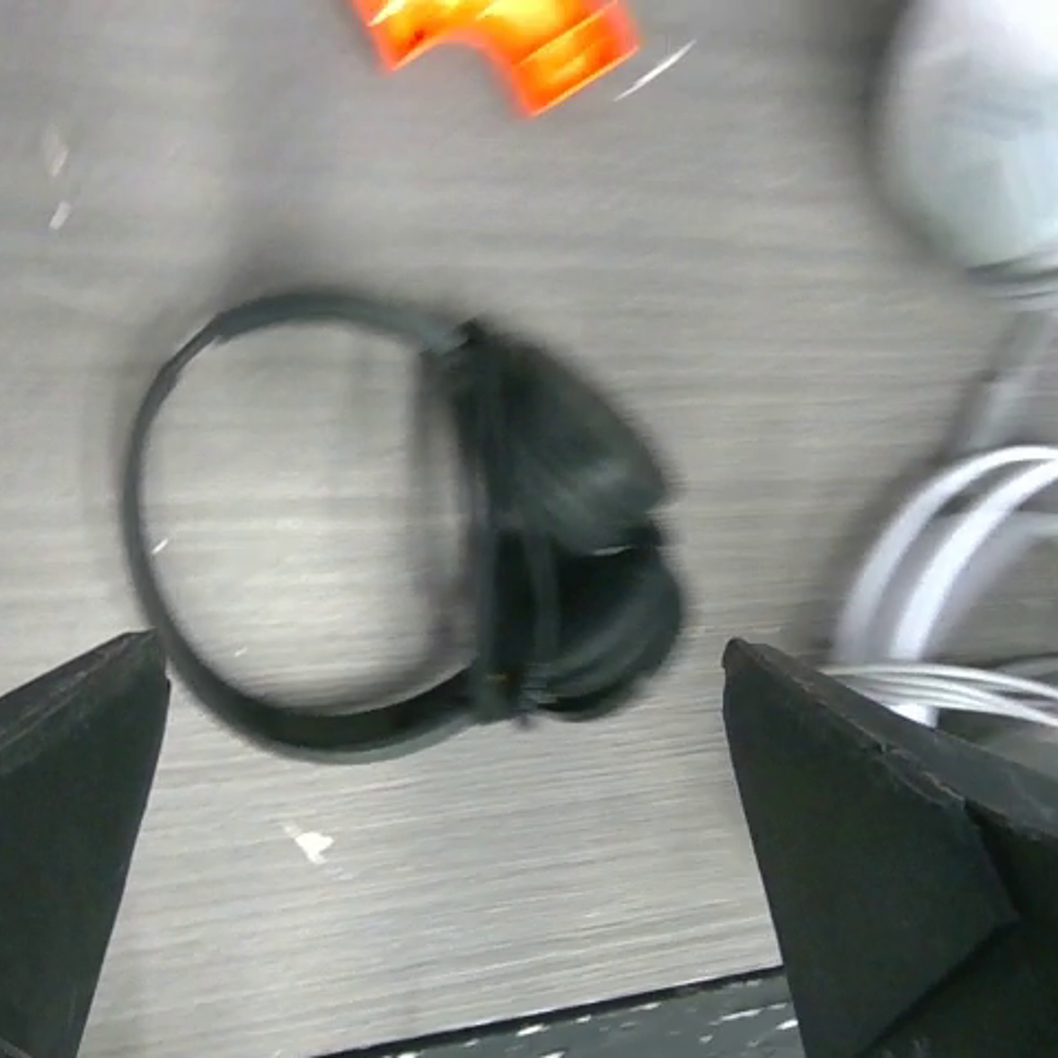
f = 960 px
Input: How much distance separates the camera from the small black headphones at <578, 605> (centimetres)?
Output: 29.0 centimetres
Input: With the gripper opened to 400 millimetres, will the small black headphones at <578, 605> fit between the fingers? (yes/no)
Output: Yes
